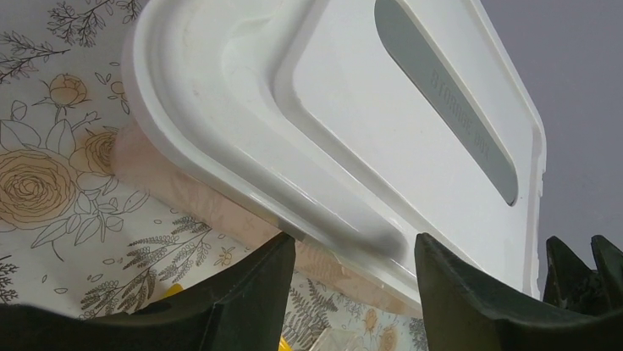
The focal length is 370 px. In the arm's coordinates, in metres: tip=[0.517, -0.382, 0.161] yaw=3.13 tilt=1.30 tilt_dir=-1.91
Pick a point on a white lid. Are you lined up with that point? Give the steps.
White lid: at (290, 80)
Going straight down, the gripper lands at: (355, 237)
Offset right in the picture ≈ -0.047 m
Offset up in the picture ≈ 0.045 m
Picture right, in the arm's axes = (cos(yaw), sin(yaw)) = (cos(3.13), sin(3.13)) = (-1.000, 0.012)
Picture up, in the arm's axes = (-sin(yaw), cos(yaw)) = (-0.012, -1.000)
Move = offset right × picture right + offset up × picture up = -0.047 × (-1.000, 0.012) + 0.045 × (-0.012, -1.000) = (0.046, -0.046) m
New position = tip + move = (0.517, -0.382) + (0.046, -0.046) = (0.563, -0.428) m
Length of the move = √(0.046² + (-0.046)²) = 0.065 m
Lined up (within 0.02 m)? 0.065 ≥ 0.02, so no
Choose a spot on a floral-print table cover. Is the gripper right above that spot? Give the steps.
Floral-print table cover: at (80, 224)
Going straight down, the gripper lands at: (355, 237)
Offset right in the picture ≈ -0.063 m
Offset up in the picture ≈ 0.014 m
Picture right, in the arm's axes = (cos(yaw), sin(yaw)) = (cos(3.13), sin(3.13)) = (-1.000, 0.012)
Picture up, in the arm's axes = (-sin(yaw), cos(yaw)) = (-0.012, -1.000)
Move = offset right × picture right + offset up × picture up = -0.063 × (-1.000, 0.012) + 0.014 × (-0.012, -1.000) = (0.063, -0.015) m
New position = tip + move = (0.517, -0.382) + (0.063, -0.015) = (0.580, -0.397) m
Length of the move = √(0.063² + (-0.015)²) = 0.065 m
Lined up (within 0.02 m)? 0.065 ≥ 0.02, so no
